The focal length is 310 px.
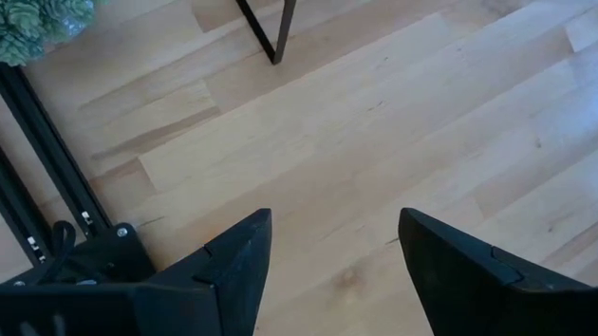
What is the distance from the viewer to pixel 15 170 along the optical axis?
1.078 feet

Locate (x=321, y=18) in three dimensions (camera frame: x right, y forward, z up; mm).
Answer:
(28, 389, 189)

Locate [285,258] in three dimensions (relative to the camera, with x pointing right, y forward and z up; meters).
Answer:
(-0.017, 0.376, -0.111)

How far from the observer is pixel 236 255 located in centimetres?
7.0

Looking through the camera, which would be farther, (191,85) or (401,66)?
(401,66)

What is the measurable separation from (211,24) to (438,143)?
32.6 centimetres

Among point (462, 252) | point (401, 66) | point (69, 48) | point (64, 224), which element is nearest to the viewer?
point (462, 252)

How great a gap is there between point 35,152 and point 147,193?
0.12 meters

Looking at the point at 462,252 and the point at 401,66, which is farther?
the point at 401,66

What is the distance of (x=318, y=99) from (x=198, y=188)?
181 mm

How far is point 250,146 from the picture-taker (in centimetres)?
37.3

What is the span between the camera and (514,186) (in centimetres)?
42.9

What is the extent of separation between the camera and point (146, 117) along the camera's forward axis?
355mm

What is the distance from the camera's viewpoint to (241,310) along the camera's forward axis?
0.07 m

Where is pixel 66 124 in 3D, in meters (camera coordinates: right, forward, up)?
(-0.257, 0.341, 0.048)

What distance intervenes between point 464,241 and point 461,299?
0.02m

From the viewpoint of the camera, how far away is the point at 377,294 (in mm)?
394

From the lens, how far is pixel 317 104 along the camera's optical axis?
1.268 feet

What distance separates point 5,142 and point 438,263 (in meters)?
0.43

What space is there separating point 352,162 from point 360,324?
207 millimetres

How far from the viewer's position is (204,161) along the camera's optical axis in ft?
1.19

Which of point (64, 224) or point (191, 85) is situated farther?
point (191, 85)

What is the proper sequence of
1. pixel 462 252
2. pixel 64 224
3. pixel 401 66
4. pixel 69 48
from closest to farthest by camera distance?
pixel 462 252 → pixel 64 224 → pixel 69 48 → pixel 401 66
